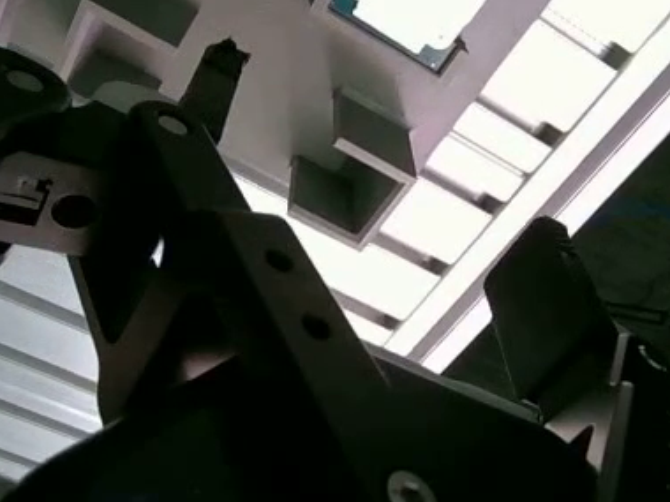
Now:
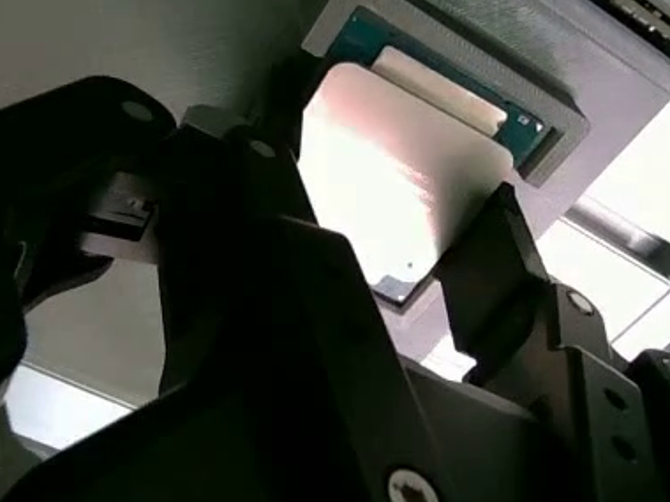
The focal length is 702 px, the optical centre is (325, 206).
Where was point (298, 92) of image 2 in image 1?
out of view
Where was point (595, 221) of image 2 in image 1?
[563, 23]
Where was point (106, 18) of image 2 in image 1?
out of view
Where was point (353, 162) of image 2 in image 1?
out of view
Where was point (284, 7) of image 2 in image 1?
out of view
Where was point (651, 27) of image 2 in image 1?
out of view
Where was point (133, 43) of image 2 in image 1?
out of view
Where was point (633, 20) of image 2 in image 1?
out of view
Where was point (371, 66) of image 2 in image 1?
out of view
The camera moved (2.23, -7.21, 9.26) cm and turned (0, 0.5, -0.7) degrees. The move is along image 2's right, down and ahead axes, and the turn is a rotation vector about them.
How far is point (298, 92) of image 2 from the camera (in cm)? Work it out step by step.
In image 1: out of view, so can't triangulate
Depth ≈ 14.3 cm
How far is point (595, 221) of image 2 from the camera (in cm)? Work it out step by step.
In image 1: (563, 23)
Lens distortion: small
Corrected for the turn = (563, 23) rotated by (0, -0.5, 0.7) degrees = (558, 26)
Shift in y = 26 - 221 = -195 px
Pixels from centre = 26 - 206 = -180 px
Depth = (focal length * move down - pixels from centre * move ahead) / shift = (702 * (-7.21) - (-180) * 9.26) / (-195) = (-5061.42 - (-1666.8)) / (-195) = -3394.62 / (-195) = 17.4 cm
